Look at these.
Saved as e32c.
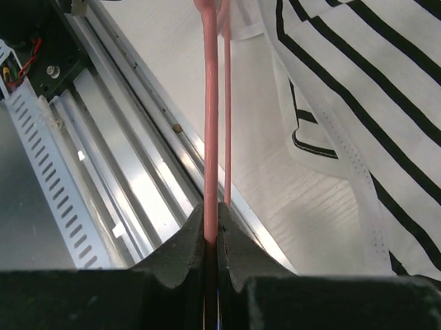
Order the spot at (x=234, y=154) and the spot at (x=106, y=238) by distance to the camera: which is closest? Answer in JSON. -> {"value": "spot at (x=234, y=154)"}
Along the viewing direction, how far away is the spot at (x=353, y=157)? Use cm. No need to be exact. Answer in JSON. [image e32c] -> {"value_cm": 20}
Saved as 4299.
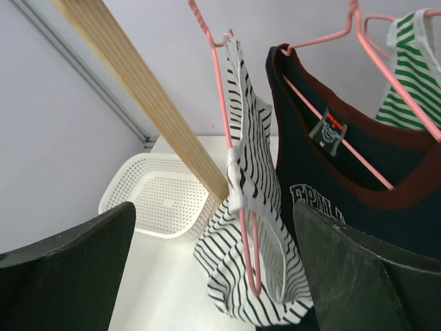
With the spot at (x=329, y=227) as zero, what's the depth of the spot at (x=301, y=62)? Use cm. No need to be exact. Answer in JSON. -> {"value_cm": 47}
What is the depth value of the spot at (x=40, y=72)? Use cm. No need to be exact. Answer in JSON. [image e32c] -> {"value_cm": 33}
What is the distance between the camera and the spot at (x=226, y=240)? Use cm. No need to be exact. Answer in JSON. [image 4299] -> {"value_cm": 60}
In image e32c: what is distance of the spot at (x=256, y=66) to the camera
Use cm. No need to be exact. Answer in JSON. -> {"value_cm": 24}
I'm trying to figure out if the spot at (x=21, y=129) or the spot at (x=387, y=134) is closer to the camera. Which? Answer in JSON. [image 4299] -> {"value": "spot at (x=387, y=134)"}
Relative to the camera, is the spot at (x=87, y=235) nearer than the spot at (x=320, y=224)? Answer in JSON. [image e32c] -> {"value": false}
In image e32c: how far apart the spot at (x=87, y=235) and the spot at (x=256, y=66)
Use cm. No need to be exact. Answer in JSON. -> {"value_cm": 20}
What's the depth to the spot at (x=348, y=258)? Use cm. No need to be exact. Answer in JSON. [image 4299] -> {"value_cm": 9}
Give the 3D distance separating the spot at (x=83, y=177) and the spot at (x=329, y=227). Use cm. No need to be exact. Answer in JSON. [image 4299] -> {"value_cm": 93}
